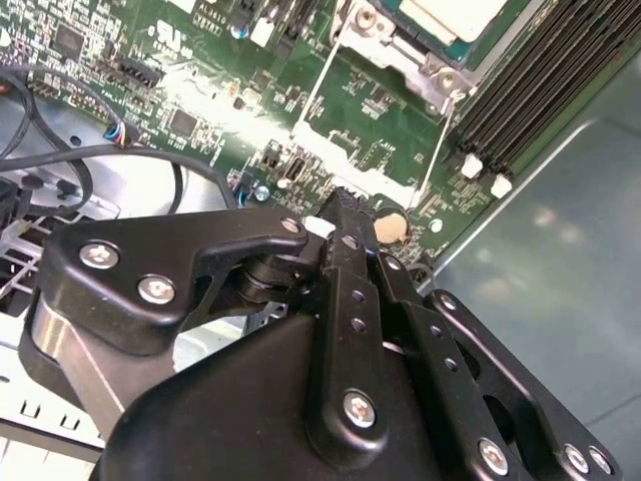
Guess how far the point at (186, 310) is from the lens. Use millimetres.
70 mm, roughly.
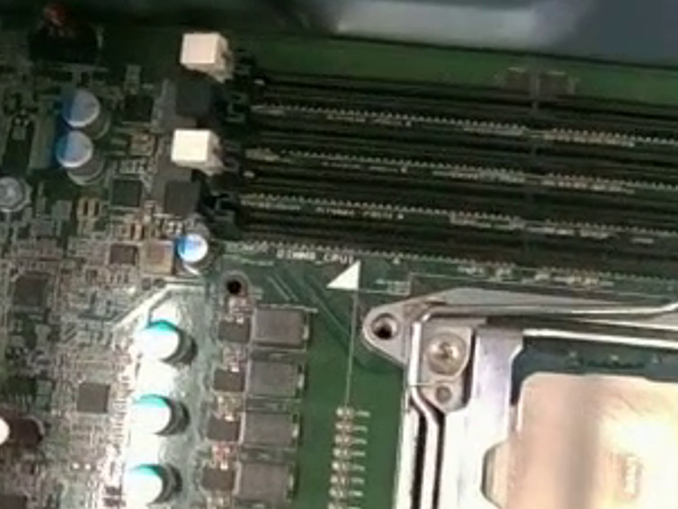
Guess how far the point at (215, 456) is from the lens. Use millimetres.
180 mm, roughly.
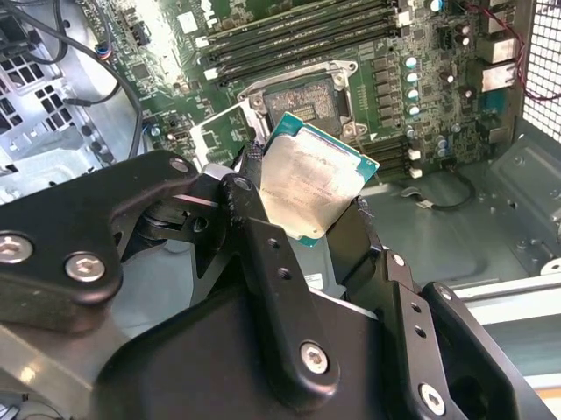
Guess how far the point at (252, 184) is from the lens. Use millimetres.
116 mm, roughly.
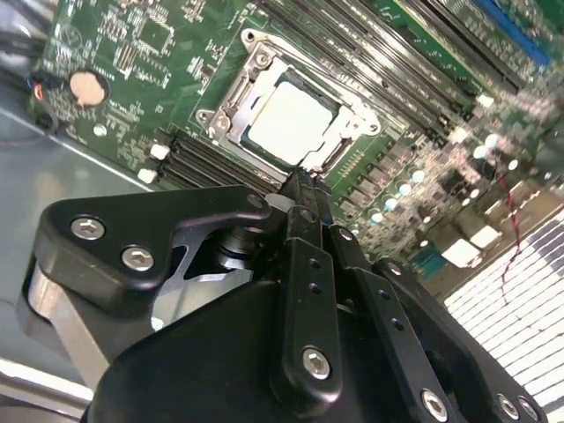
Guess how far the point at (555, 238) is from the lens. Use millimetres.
208 mm, roughly.
